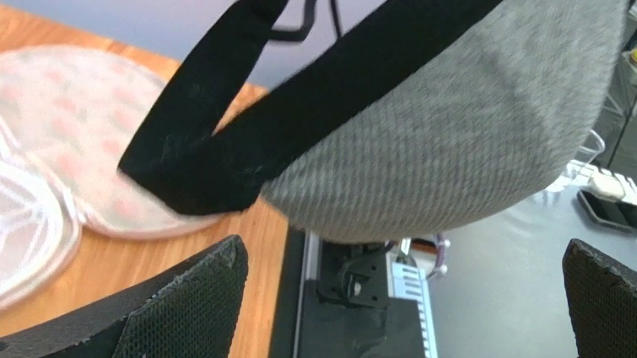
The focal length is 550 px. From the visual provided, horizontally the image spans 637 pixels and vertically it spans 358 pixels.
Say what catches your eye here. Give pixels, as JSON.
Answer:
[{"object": "bra", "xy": [467, 104]}]

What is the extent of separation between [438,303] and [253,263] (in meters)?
0.191

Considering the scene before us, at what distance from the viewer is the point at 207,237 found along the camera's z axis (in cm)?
53.9

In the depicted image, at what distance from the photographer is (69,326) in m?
0.095

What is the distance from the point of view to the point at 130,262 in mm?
491

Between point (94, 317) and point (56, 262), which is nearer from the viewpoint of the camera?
point (94, 317)

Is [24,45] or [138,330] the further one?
[24,45]

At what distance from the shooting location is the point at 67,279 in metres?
0.463

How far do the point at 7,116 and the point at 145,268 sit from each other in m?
0.224

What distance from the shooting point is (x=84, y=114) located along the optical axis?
2.045 feet

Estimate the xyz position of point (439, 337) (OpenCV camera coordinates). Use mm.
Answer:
(117, 153, 516)

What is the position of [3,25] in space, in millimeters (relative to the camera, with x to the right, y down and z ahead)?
(-364, -180, 707)

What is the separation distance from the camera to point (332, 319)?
0.501 metres

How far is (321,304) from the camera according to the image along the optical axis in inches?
20.10

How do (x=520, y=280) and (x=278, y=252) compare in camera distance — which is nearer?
(x=278, y=252)

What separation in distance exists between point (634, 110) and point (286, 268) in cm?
369.3

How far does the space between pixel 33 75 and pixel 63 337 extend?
0.634 metres

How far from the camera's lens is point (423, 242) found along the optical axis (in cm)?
62.3
